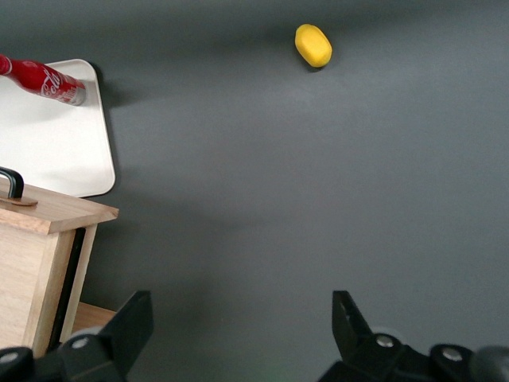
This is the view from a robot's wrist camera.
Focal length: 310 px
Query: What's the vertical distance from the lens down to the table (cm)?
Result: 62.3 cm
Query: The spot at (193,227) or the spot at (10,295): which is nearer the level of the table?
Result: the spot at (193,227)
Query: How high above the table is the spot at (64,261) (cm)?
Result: 28.9 cm
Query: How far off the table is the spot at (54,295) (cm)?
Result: 29.1 cm
